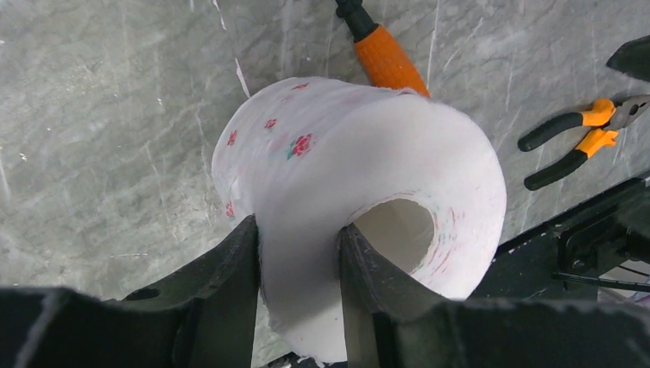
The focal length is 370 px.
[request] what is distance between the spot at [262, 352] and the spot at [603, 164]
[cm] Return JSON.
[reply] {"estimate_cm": 35.6}
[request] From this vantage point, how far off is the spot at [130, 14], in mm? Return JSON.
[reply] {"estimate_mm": 193}
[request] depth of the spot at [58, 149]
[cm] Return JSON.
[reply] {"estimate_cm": 19.9}
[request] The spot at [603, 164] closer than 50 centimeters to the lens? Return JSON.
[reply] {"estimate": true}
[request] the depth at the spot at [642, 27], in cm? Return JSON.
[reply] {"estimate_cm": 32.3}
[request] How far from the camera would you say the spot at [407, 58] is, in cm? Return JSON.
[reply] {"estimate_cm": 23.5}
